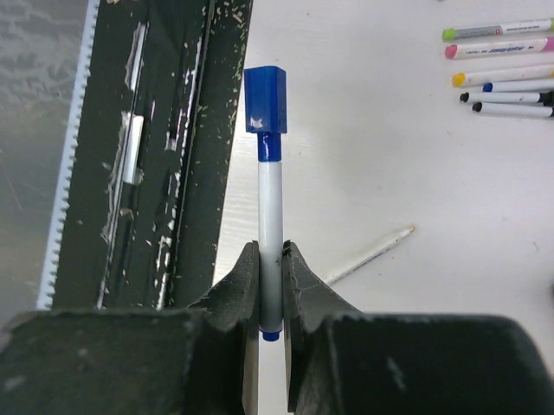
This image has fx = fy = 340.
The actual length of the small blue cap at (264,81) is close to 2.2 centimetres.
The white marker at (385,244) sits 32.1 centimetres from the camera.
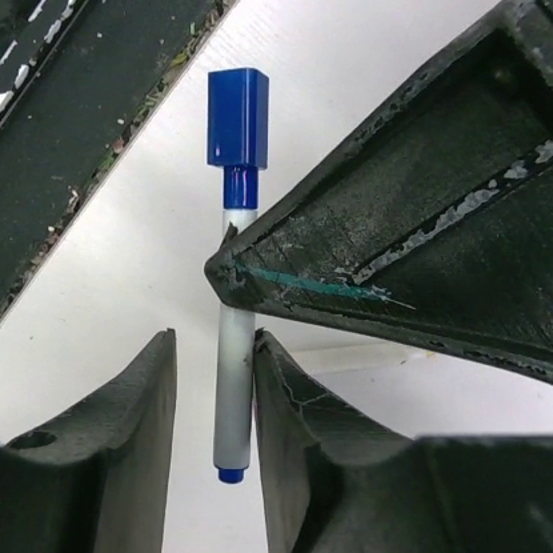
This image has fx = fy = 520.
The small blue cap at (239,89) sits 12.1 centimetres from the camera.
